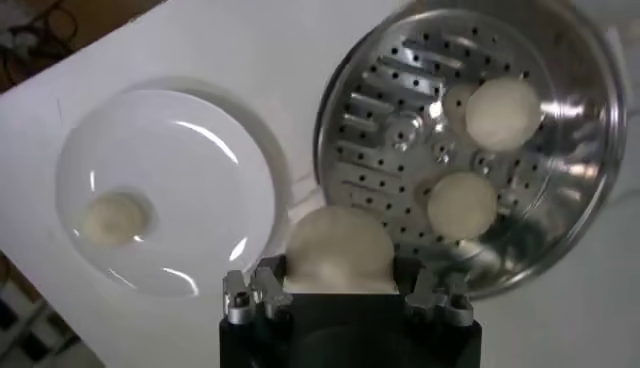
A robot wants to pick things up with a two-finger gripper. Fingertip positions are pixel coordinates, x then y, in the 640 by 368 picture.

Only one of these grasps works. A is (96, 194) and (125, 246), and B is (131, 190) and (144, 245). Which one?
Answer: A

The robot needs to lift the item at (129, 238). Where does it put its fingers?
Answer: [[99, 193], [123, 247]]

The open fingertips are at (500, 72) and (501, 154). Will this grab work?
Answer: Yes

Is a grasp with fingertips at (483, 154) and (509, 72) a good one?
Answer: Yes

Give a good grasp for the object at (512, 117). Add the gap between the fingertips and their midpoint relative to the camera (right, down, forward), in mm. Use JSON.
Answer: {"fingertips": [[490, 156], [504, 71]], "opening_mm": 90, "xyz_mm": [189, -76, 354]}

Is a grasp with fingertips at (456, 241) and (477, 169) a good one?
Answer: Yes

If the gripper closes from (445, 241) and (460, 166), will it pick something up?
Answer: Yes

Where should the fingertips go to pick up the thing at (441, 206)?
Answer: [[436, 237], [482, 171]]

